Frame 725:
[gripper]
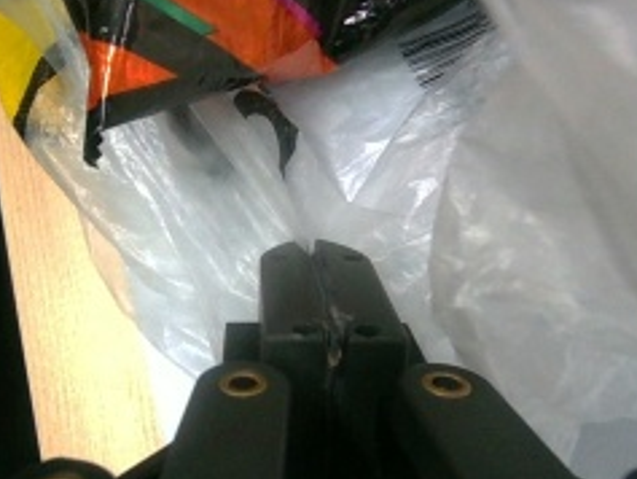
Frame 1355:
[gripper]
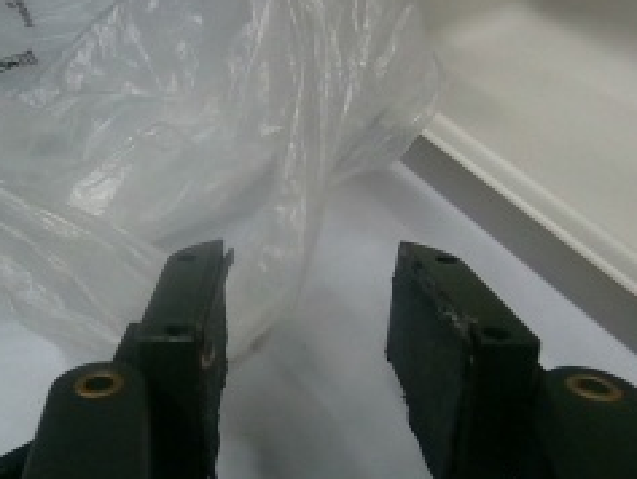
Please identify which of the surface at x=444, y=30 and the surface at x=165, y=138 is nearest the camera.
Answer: The surface at x=165, y=138 is closest.
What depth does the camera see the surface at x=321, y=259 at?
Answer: I'd estimate 159 mm.
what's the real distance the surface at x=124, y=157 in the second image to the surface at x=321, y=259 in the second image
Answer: My estimate is 58 mm.
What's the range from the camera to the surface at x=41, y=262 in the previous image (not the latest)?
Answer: 153 mm or so.
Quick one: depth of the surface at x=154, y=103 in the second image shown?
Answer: I'd estimate 154 mm.
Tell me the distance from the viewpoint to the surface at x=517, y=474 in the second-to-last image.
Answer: Maybe 59 mm.
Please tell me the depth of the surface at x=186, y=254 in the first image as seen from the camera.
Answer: 134 mm or so.
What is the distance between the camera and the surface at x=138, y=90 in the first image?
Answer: Around 105 mm.
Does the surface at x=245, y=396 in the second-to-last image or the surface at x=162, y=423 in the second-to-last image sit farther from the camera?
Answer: Probably the surface at x=162, y=423 in the second-to-last image.
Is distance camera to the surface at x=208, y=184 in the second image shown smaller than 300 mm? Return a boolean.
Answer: True
